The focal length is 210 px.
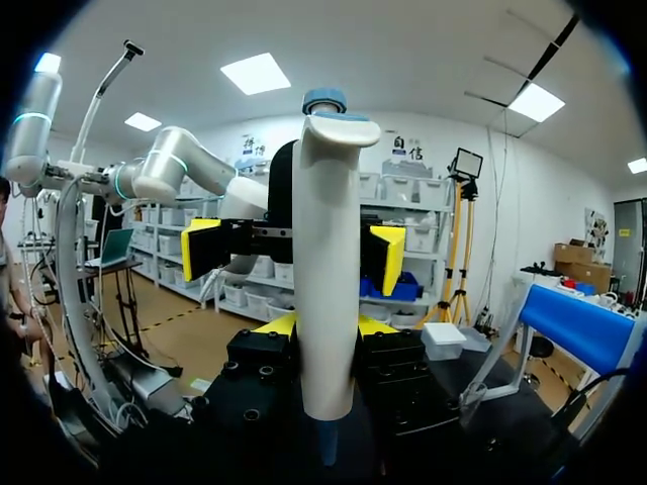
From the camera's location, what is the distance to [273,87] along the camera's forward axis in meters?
1.896

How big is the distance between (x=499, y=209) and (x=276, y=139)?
3.014m

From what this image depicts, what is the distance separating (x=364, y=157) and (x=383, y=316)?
5.764 ft

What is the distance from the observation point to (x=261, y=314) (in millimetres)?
2032

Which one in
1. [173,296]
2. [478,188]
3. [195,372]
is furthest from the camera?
[173,296]

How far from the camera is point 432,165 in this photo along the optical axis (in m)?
2.168

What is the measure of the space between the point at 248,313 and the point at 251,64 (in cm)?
257.3

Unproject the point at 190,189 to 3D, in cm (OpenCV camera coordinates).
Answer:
(-180.9, -61.2, 234.4)

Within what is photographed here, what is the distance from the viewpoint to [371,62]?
143.7cm

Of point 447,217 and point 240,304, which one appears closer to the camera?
point 447,217

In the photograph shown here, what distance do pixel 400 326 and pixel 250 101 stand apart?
10.365ft

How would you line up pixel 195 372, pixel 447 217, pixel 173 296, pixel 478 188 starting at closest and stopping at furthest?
pixel 195 372 → pixel 447 217 → pixel 478 188 → pixel 173 296

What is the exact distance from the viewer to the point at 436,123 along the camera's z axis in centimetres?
214.4

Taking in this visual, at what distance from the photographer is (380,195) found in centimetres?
193.8

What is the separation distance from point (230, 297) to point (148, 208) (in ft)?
7.409

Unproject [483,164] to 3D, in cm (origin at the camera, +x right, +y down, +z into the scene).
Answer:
(192.7, -88.8, 201.4)

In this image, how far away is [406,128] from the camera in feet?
7.305

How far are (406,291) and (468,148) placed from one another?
1.931 metres

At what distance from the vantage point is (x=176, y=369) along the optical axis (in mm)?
1012

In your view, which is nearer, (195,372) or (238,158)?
(195,372)

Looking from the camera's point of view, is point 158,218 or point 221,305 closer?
point 221,305

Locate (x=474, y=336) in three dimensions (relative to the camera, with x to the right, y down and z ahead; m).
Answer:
(0.474, 0.327, 0.512)

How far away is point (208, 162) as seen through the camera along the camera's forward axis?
48.9cm
